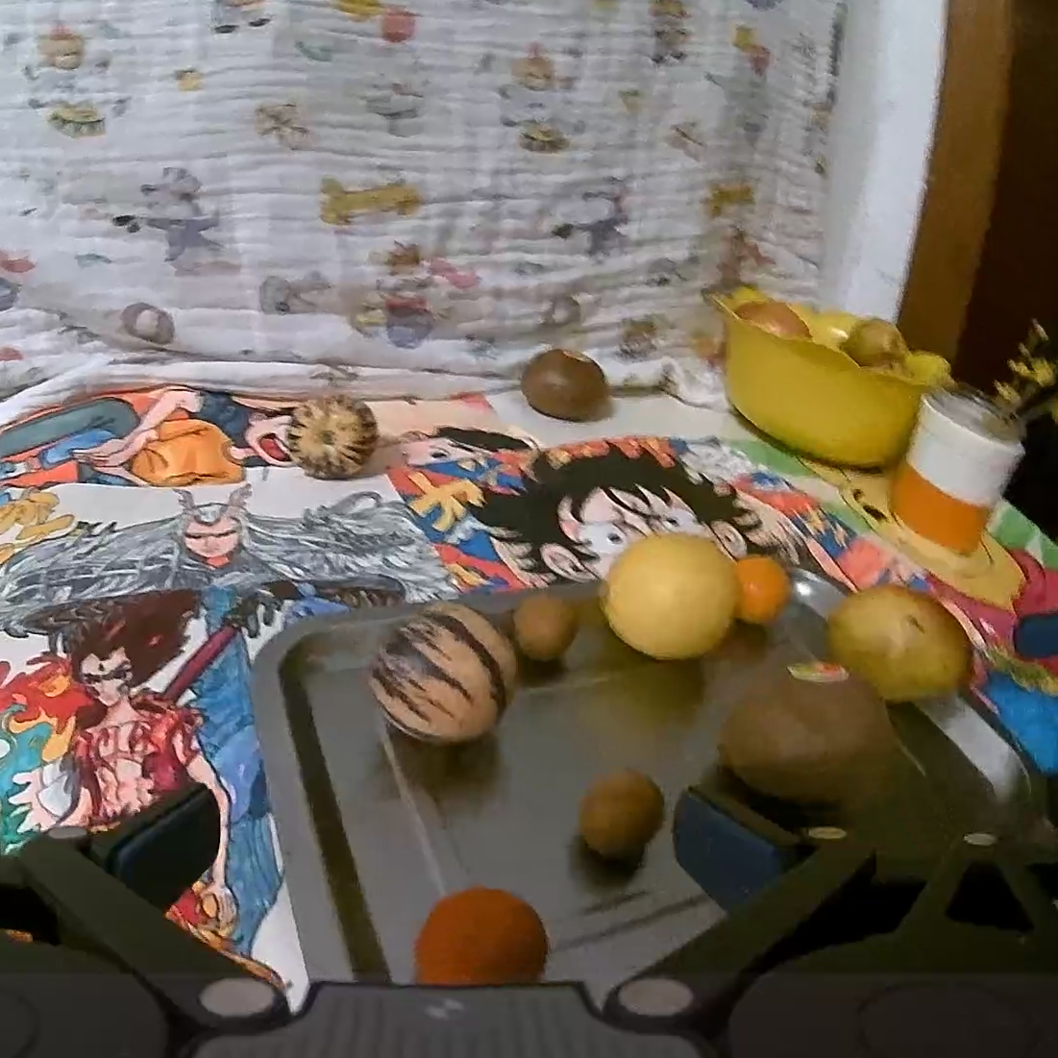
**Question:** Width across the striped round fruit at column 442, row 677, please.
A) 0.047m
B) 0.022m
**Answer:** A) 0.047m

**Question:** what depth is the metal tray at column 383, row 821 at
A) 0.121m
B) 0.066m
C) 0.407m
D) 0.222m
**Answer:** D) 0.222m

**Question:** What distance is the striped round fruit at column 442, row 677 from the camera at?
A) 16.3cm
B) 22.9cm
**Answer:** B) 22.9cm

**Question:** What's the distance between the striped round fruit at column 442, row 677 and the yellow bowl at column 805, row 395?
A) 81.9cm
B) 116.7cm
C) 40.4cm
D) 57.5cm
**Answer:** C) 40.4cm

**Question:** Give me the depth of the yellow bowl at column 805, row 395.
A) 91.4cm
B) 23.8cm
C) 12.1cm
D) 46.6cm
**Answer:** D) 46.6cm

